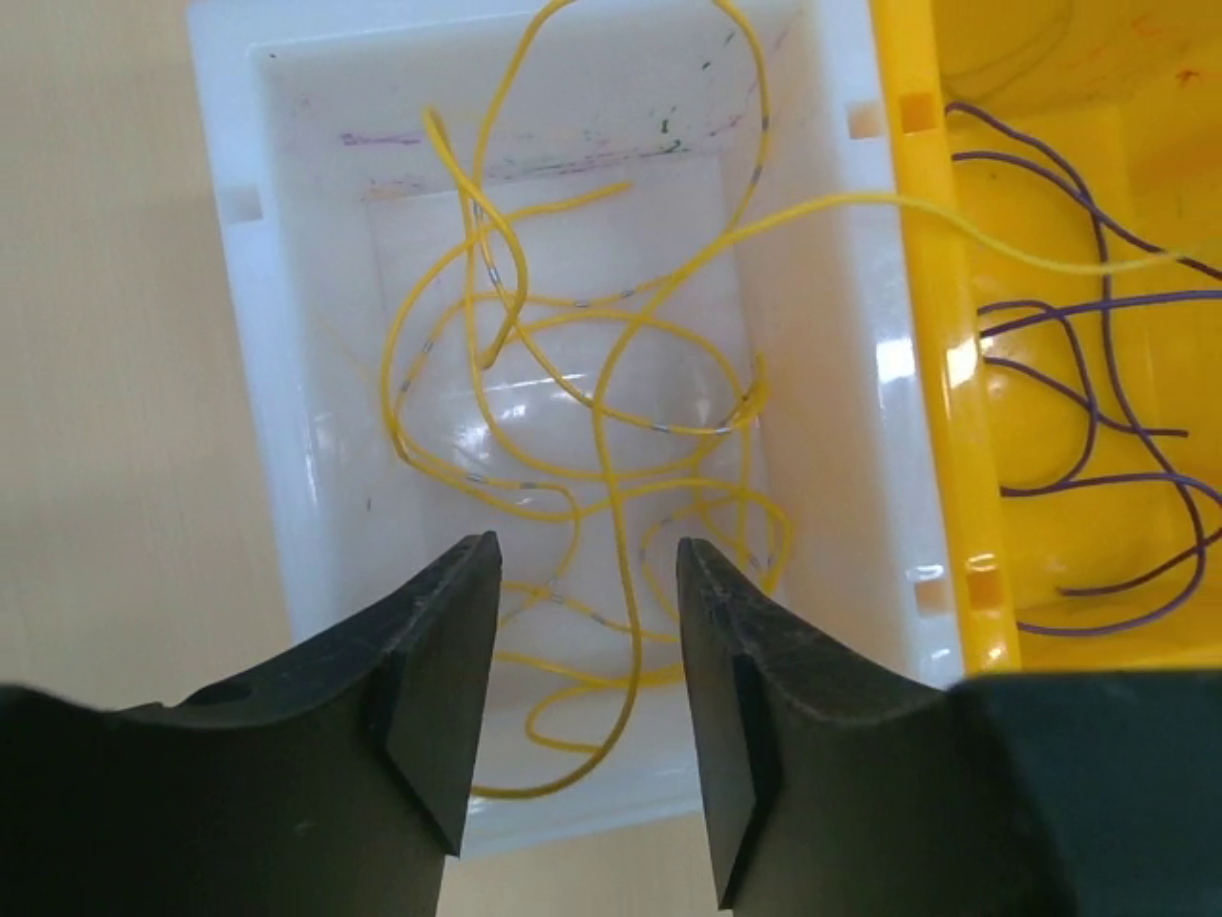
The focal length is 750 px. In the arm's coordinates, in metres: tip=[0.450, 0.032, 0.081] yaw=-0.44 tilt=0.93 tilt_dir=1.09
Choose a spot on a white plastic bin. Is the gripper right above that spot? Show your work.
White plastic bin: pixel (634, 90)
Where the gripper would land: (584, 536)
Gap right in the image ≈ 0.011 m
Gap up in the image ≈ 0.098 m
Image right, in the arm's axes = (cos(yaw), sin(yaw)) = (cos(-0.44), sin(-0.44)) = (0.905, -0.426)
Image up, in the arm's axes = (-sin(yaw), cos(yaw)) = (0.426, 0.905)
Move = gap right × image right + gap up × image up = 0.011 × (0.905, -0.426) + 0.098 × (0.426, 0.905) = (0.052, 0.084) m
Goal = tip + move = (0.450, 0.032) + (0.052, 0.084) = (0.502, 0.116) m
Distance to move = √(0.052² + 0.084²) = 0.099 m
Lined up (within 0.02 m)? 0.099 ≥ 0.02, so no
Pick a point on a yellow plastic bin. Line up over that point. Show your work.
Yellow plastic bin: pixel (1114, 81)
Where the gripper would land: (584, 536)
Gap right in the image ≈ 0.140 m
Gap up in the image ≈ 0.118 m
Image right, in the arm's axes = (cos(yaw), sin(yaw)) = (cos(-0.44), sin(-0.44)) = (0.905, -0.426)
Image up, in the arm's axes = (-sin(yaw), cos(yaw)) = (0.426, 0.905)
Move = gap right × image right + gap up × image up = 0.140 × (0.905, -0.426) + 0.118 × (0.426, 0.905) = (0.177, 0.047) m
Goal = tip + move = (0.450, 0.032) + (0.177, 0.047) = (0.627, 0.079) m
Distance to move = √(0.177² + 0.047²) = 0.183 m
Lined up to begin with (within 0.02 m)? 0.183 ≥ 0.02, so no
